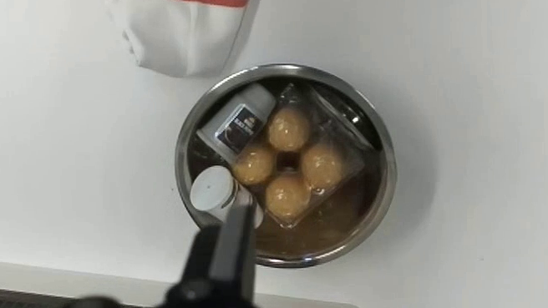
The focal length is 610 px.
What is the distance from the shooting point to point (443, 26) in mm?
570

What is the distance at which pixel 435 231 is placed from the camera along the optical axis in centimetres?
64.7

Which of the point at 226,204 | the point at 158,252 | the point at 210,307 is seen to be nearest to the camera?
the point at 210,307

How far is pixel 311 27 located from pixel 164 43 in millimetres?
138

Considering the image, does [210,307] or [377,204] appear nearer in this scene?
[210,307]

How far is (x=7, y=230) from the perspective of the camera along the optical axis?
2.312 feet

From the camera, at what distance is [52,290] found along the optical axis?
675 millimetres

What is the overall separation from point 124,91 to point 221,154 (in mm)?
153

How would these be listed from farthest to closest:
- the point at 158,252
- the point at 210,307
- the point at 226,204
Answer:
1. the point at 158,252
2. the point at 226,204
3. the point at 210,307

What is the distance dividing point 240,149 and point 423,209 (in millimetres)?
220

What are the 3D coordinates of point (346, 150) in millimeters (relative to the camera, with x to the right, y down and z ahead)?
(67, -3, 560)

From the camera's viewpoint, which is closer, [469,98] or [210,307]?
[210,307]

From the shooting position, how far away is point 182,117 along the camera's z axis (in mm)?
633

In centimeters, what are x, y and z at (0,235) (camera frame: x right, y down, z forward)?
(-30.9, 9.3, 70.9)

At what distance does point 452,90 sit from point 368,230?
0.530 feet

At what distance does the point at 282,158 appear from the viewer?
1.926ft

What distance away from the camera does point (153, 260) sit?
698mm

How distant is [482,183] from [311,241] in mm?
190

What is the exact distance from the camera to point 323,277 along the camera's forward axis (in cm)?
68.2

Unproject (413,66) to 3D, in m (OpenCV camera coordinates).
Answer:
(0.134, -0.085, 0.587)

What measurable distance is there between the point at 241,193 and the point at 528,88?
11.54 inches

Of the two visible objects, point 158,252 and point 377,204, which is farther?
point 158,252

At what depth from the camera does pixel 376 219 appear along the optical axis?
558 millimetres
